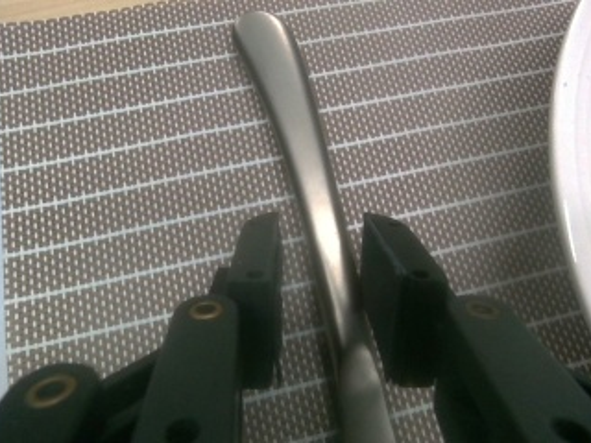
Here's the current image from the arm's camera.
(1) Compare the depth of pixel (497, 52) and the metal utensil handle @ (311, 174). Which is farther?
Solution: Pixel (497, 52)
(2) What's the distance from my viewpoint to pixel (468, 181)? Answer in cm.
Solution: 12.3 centimeters
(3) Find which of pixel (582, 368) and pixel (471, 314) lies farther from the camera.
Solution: Pixel (582, 368)
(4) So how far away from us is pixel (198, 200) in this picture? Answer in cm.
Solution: 11.4 centimeters
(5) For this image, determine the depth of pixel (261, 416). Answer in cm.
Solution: 10.1 centimeters
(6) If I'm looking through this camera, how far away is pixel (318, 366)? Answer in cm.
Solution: 10.6 centimeters
